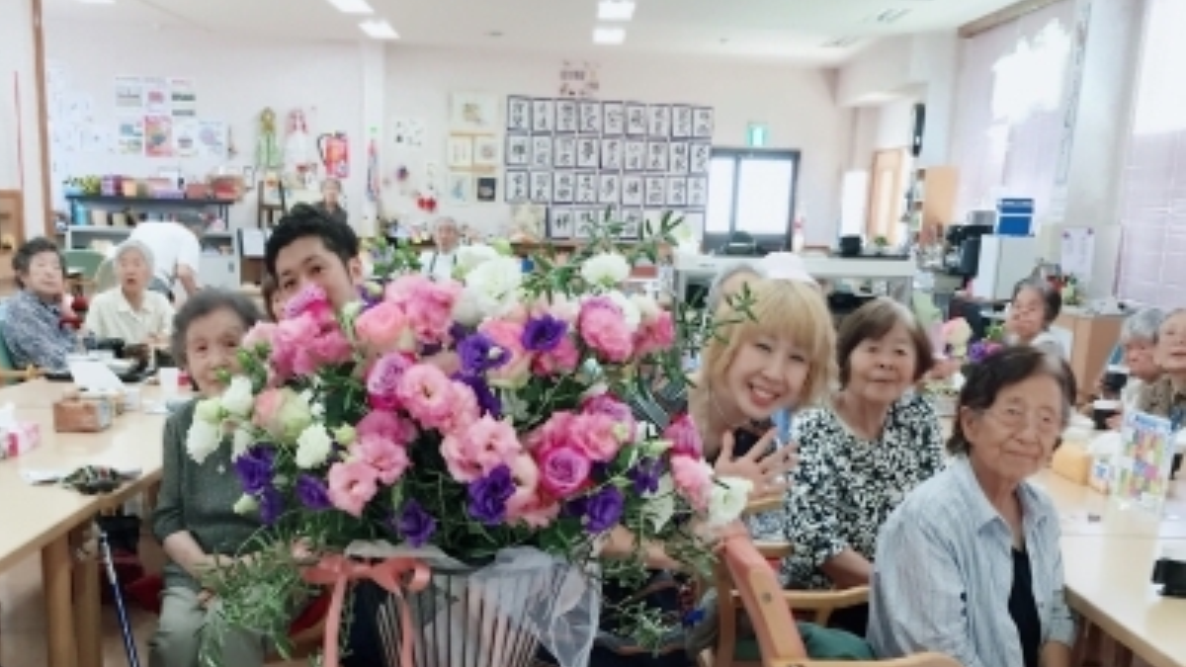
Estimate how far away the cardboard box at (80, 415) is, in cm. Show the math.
Opposite edges: (52, 413), (116, 413)
Real size ≈ 17.6 cm
Size in pixels = 116 − 52 = 64 px
Focal length ≈ 1270 px
Distance from the camera = focal length × real size / size in pixels = 1270 × 17.6 / 64 = 349.2 cm
